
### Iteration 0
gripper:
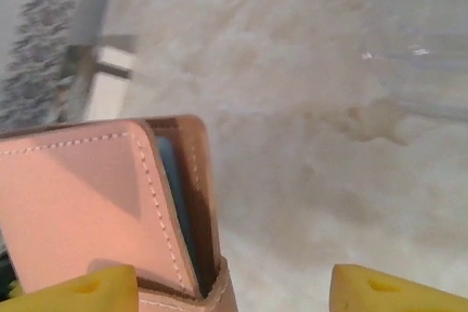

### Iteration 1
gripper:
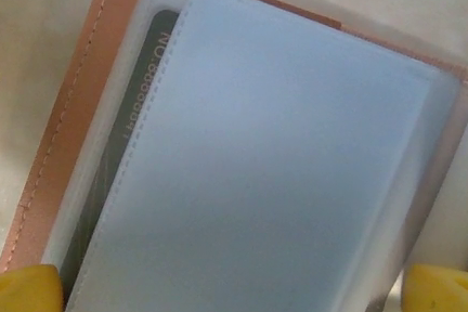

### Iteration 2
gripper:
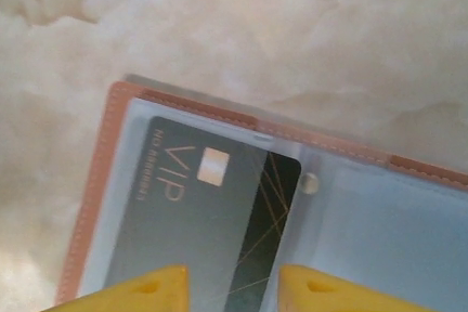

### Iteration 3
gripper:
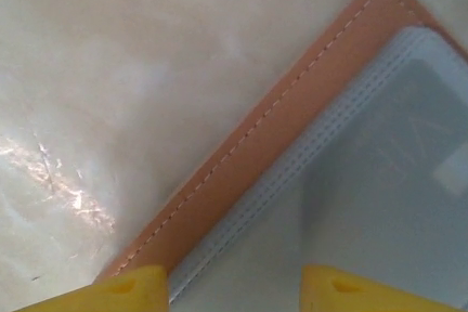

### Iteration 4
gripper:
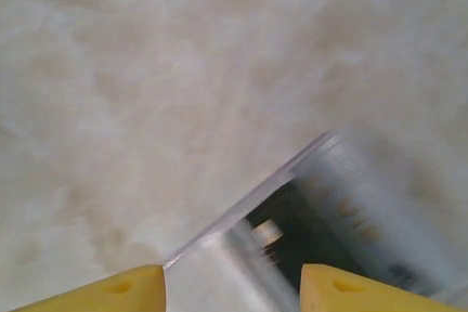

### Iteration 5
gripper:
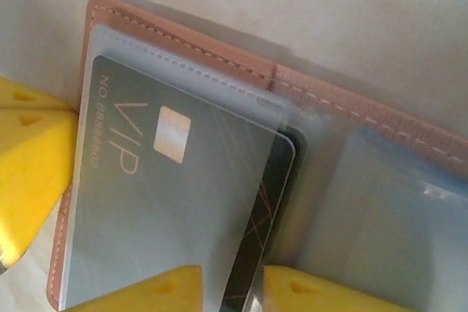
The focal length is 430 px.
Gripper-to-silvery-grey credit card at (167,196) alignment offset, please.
left 1.5 centimeters, up 1.5 centimeters
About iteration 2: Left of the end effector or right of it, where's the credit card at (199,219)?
left
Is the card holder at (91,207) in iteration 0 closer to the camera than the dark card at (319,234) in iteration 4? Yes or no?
yes
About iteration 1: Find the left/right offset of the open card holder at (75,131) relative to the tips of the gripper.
left 4.0 centimeters
